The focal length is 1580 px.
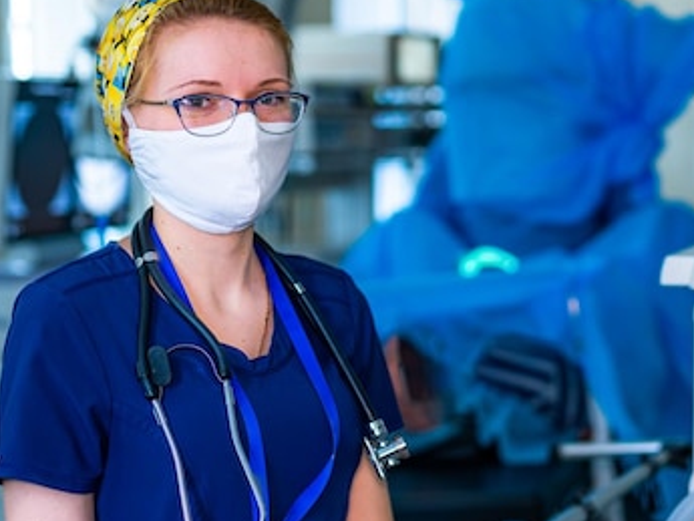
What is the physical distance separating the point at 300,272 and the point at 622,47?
1.43m

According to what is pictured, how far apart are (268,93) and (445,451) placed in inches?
52.6

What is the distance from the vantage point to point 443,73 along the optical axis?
2.75 meters

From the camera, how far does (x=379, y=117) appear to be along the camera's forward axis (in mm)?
4199

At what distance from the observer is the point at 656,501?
1.85 metres

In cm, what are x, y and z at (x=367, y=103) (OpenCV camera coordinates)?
(5, -41, 413)

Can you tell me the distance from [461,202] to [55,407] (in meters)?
1.54

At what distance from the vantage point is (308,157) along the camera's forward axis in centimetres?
401

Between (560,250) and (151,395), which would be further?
(560,250)

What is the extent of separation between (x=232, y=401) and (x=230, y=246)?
0.14 metres

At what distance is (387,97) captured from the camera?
4.23 meters

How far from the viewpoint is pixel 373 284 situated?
2.36m

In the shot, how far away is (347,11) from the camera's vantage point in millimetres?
5918

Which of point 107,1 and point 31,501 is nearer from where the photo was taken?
point 31,501

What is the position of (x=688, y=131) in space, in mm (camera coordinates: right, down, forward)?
(1355, -511, 6191)

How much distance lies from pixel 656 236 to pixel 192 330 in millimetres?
1406

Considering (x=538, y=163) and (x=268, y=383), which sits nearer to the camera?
(x=268, y=383)

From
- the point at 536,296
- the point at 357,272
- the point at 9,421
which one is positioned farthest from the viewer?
the point at 357,272

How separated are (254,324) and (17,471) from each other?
23 cm

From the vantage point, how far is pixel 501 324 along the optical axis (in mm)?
2344

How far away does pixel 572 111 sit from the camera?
2.63m

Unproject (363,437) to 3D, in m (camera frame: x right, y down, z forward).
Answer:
(0.01, 0.15, 1.34)

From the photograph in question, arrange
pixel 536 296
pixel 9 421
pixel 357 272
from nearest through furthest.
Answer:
pixel 9 421
pixel 536 296
pixel 357 272
